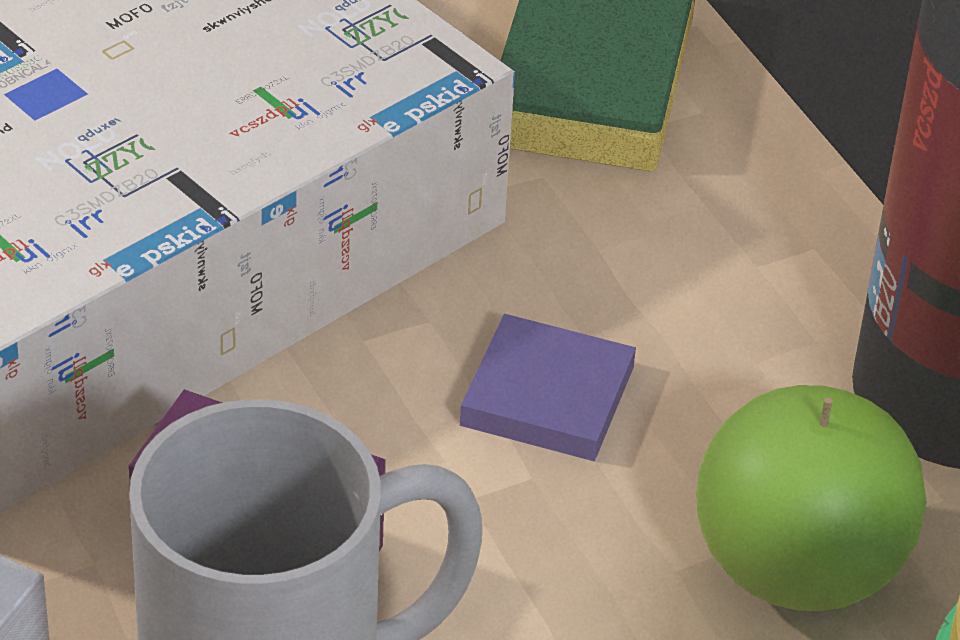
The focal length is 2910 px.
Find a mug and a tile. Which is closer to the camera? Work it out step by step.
Mug: pixel (280, 519), depth ≈ 84.5 cm
Tile: pixel (548, 387), depth ≈ 96.3 cm
Compare the depths: 84.5 < 96.3
Closer: mug
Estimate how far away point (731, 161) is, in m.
1.065
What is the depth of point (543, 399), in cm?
95.9
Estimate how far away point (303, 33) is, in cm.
99.5
